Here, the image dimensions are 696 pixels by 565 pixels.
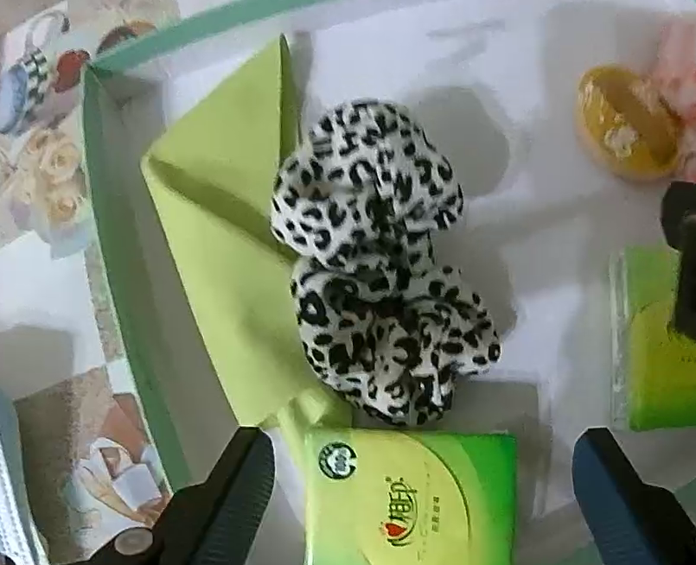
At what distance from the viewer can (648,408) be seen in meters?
0.149

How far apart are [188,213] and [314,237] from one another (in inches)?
2.02

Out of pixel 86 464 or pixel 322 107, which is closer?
pixel 86 464

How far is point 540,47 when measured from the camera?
0.212 meters

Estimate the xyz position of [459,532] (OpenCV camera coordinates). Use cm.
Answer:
(3.1, 7.4, 14.2)

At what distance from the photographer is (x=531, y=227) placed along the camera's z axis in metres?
0.190

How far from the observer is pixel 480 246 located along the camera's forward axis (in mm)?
188

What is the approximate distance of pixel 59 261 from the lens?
0.644 feet

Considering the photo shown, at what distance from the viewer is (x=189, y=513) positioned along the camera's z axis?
8.2 centimetres

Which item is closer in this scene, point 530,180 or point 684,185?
point 684,185

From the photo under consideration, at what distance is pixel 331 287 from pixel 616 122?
0.131m

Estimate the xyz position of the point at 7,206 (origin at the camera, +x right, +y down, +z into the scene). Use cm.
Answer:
(-15.7, -3.5, 20.4)

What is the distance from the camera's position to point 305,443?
5.98 inches

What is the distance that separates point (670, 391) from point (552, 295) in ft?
0.184

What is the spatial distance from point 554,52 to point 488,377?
149mm

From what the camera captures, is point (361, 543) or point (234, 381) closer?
point (361, 543)

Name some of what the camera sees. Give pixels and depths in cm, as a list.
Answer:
- leopard scrunchie [375, 260]: 15.2 cm
- white tray [124, 260]: 17.5 cm

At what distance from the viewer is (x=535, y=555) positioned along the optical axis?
0.160 m
